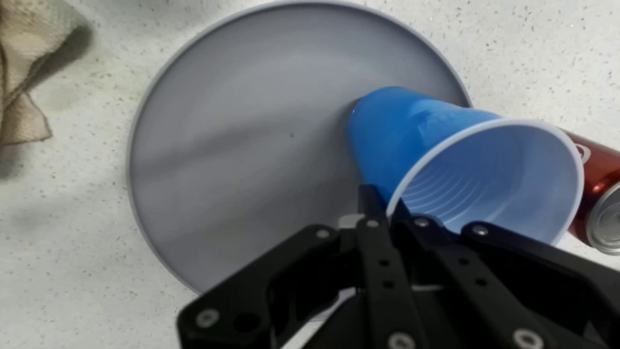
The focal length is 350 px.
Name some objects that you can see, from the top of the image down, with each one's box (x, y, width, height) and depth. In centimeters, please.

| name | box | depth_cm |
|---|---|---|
| beige cloth towel | [0, 0, 83, 145] | 20.5 |
| gray plate | [128, 2, 342, 290] | 26.3 |
| red soda can | [567, 132, 53, 123] | 20.1 |

